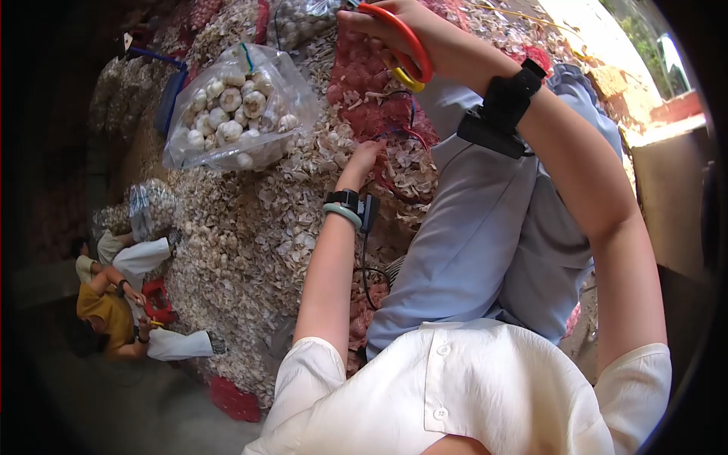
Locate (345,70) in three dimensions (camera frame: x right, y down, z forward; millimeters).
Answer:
(-48, -422, 559)

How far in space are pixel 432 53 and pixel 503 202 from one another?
0.559 feet

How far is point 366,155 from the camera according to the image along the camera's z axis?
1.424 ft

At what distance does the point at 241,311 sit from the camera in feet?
3.04

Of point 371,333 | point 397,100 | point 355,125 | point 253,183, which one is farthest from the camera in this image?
point 253,183

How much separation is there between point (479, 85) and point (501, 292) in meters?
0.29

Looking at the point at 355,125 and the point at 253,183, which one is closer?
the point at 355,125

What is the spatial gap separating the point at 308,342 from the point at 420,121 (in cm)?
53.5

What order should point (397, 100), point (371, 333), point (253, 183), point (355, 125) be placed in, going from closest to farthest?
point (371, 333) → point (397, 100) → point (355, 125) → point (253, 183)

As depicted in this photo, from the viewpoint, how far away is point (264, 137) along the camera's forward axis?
1.325 feet

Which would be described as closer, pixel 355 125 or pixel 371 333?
pixel 371 333

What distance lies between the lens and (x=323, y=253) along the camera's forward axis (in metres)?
0.36

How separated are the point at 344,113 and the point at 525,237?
1.830ft

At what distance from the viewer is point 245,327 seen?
3.054 feet

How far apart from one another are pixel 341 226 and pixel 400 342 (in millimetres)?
218

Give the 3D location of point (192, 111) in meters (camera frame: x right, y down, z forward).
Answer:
(-0.425, -0.271, 0.419)

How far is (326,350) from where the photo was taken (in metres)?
0.25

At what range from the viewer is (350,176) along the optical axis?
16.38 inches

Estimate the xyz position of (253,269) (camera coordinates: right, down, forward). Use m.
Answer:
(-0.464, 0.205, 0.895)

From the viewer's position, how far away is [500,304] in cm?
30.0

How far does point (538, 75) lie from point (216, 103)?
0.58 metres

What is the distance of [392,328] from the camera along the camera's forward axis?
322 millimetres
